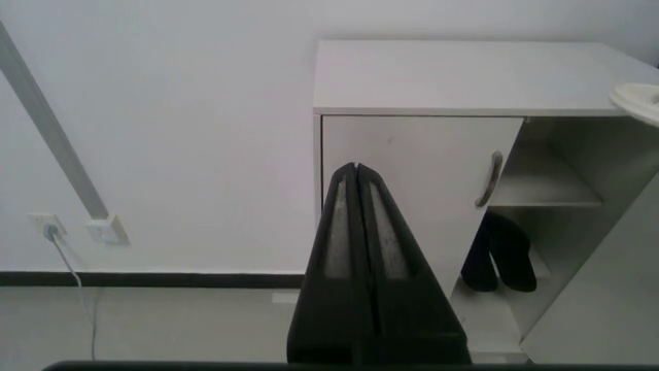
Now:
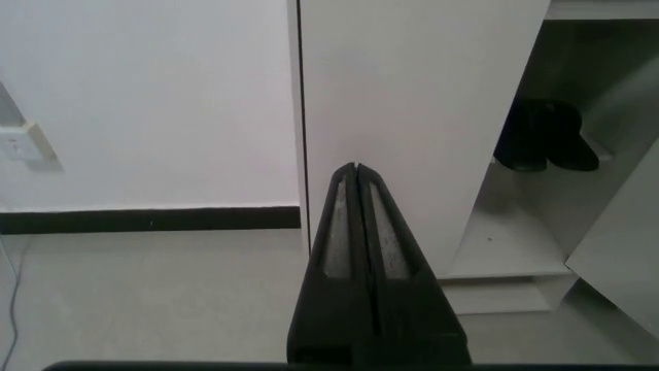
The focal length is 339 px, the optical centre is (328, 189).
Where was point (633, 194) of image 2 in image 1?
[559, 312]
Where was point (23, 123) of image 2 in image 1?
[107, 216]
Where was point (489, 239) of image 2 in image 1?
[462, 318]
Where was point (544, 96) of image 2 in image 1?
[510, 209]
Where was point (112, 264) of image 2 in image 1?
[165, 316]
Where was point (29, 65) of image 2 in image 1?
[118, 182]
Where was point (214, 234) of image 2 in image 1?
[245, 292]
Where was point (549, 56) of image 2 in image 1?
hidden
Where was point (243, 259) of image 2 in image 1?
[268, 316]
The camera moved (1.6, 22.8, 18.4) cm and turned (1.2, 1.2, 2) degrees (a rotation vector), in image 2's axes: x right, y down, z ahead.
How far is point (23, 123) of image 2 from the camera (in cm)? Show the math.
Match in image 1: (107, 216)
Lens distortion: small
Without the rotation = (107, 216) rotated by (-1.2, -1.2, -2) degrees = (97, 232)
Parallax in y = 232 − 123 = 109 px
Pixels from centre = 232 − 189 = 43 px
Depth = (focal length × move down − pixels from centre × move ahead) ÷ parallax = (339 × 22.8 − 43 × 18.4) ÷ 109 = (7729.2 − 791.2) ÷ 109 = 6938 ÷ 109 = 63.7 cm
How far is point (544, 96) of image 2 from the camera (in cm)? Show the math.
Match in image 1: (510, 209)
Lens distortion: small
Without the rotation = (510, 209) rotated by (-1.2, -1.2, -2) degrees = (502, 210)
Parallax in y = 210 − 96 = 114 px
Pixels from centre = 210 − 189 = 21 px
Depth = (focal length × move down − pixels from centre × move ahead) ÷ parallax = (339 × 22.8 − 21 × 18.4) ÷ 114 = (7729.2 − 386.4) ÷ 114 = 7342.8 ÷ 114 = 64.4 cm
